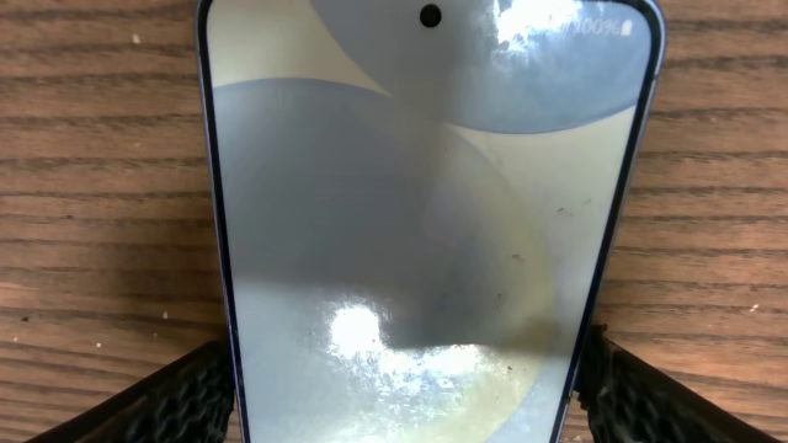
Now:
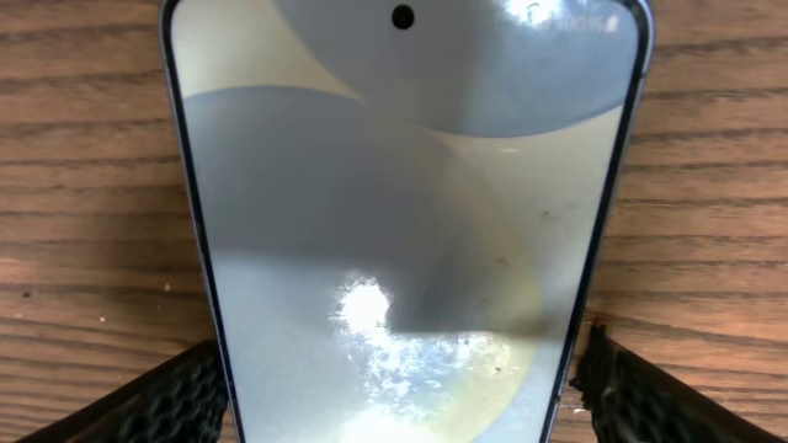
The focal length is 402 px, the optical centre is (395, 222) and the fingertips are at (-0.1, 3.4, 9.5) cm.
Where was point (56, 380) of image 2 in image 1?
[45, 404]
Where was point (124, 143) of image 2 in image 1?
[135, 179]
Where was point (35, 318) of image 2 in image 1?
[31, 342]
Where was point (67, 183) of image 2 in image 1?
[76, 214]
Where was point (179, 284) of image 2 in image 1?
[176, 313]
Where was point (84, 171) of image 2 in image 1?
[94, 204]
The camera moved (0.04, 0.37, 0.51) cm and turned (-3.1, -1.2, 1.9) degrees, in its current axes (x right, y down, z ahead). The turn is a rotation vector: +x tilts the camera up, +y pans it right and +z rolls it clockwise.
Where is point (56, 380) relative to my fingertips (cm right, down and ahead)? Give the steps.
Same point in image 1: (45, 404)
Lens distortion: small
With the camera's turn undone = (45, 404) rotated by (3.1, 1.2, -1.9) degrees = (73, 386)
Parallax in x = 73 − 56 = 17 px
Pixels from centre = 73 − 395 = -322 px
Depth = (focal length × move right − pixels from centre × move ahead) ÷ parallax = (402 × 0.04 − (-322) × 0.51) ÷ 17 = (16.08 − (-164.22)) ÷ 17 = 180.3 ÷ 17 = 10.6 cm
Right of the camera ≈ -9.1 cm
Down from the camera ≈ 4.2 cm
From the fingertips = (right, down, depth) − fingertips = (-9.1, 4.2, 10.6) − (-0.1, 3.4, 9.5) = (-9.0, 0.8, 1.1) cm
Between the fingers? no
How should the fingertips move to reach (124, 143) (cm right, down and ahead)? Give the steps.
Same point in image 1: (135, 179)
Lens distortion: small
With the camera's turn undone = (135, 179) rotated by (3.1, 1.2, -1.9) degrees = (143, 166)
Parallax in y = 166 − 143 = 23 px
Pixels from centre = 166 − 222 = -56 px
Depth = (focal length × move down − pixels from centre × move ahead) ÷ parallax = (402 × 0.37 − (-56) × 0.51) ÷ 23 = (148.74 − (-28.56)) ÷ 23 = 177.3 ÷ 23 = 7.7 cm
Right of the camera = (x − centre x) × depth ÷ focal length = (124 − 395) × 7.7 ÷ 402 = -5.2 cm
Down from the camera = (y − centre y) × depth ÷ focal length = (143 − 222) × 7.7 ÷ 402 = -1.5 cm
From the fingertips = (right, down, depth) − fingertips = (-5.2, -1.5, 7.7) − (-0.1, 3.4, 9.5) = (-5.1, -4.9, -1.8) cm
Between the fingers? no
